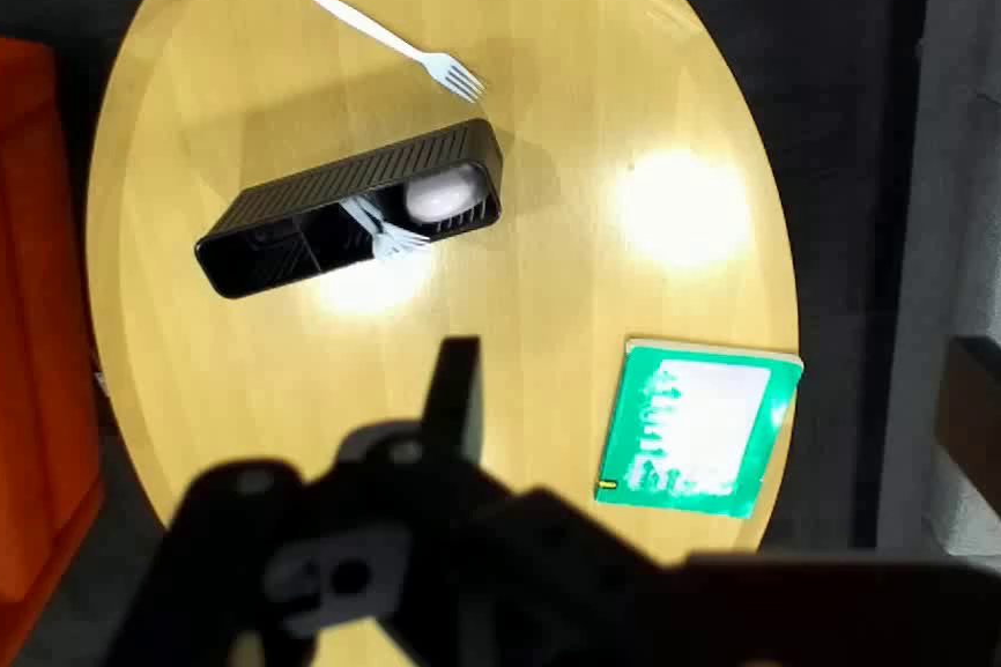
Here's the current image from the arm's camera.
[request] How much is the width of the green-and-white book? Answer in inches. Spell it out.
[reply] Eight inches.
